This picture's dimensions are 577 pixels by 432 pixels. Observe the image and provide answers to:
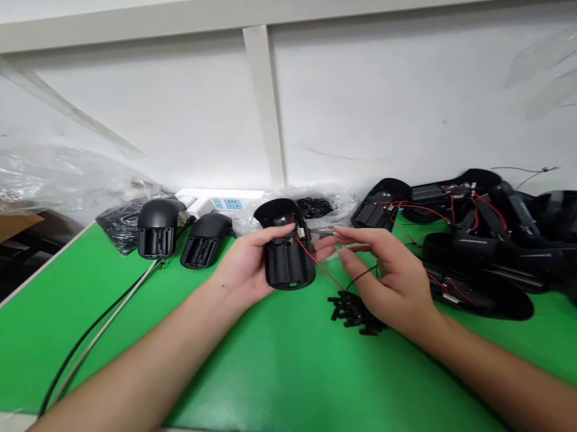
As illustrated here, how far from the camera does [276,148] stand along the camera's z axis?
29.7 centimetres

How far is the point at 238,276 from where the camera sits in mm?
194

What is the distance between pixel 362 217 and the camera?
1.009 feet

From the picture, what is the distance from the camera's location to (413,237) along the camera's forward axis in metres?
0.321

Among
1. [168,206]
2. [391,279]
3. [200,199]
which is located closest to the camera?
[391,279]

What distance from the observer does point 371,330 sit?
9.07 inches

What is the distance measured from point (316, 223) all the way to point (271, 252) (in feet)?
0.352

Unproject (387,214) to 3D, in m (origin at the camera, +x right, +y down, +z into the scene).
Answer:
(0.168, -0.005, 0.323)

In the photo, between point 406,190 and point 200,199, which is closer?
point 406,190

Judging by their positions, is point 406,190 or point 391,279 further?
point 406,190

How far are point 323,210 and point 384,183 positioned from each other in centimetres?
12.2

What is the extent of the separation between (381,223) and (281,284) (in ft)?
0.694

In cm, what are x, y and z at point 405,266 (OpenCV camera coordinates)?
(10.5, 6.0, 17.1)

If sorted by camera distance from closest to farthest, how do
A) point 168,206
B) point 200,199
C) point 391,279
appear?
1. point 391,279
2. point 168,206
3. point 200,199

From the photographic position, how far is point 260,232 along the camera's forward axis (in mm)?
211

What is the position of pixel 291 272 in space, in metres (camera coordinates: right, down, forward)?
(0.003, 0.079, 0.198)

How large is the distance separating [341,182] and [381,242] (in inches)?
9.13

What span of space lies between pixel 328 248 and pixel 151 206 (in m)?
0.295

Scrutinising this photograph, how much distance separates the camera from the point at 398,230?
328mm

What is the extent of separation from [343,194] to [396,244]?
0.541 ft

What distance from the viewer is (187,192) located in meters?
0.389

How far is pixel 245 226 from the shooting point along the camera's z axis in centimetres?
28.1
